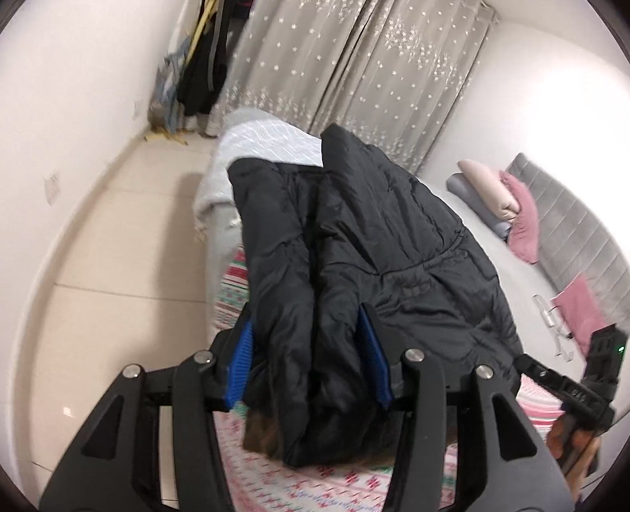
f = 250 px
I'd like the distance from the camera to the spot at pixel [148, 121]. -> 1.23 m.
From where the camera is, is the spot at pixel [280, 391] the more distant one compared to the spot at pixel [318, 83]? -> nope
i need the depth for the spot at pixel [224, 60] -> 1.20 m, roughly.
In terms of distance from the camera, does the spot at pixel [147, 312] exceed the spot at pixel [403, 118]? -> nope
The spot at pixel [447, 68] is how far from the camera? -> That's 1.72 m.
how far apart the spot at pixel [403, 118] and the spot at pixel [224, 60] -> Approximately 1.67 m.
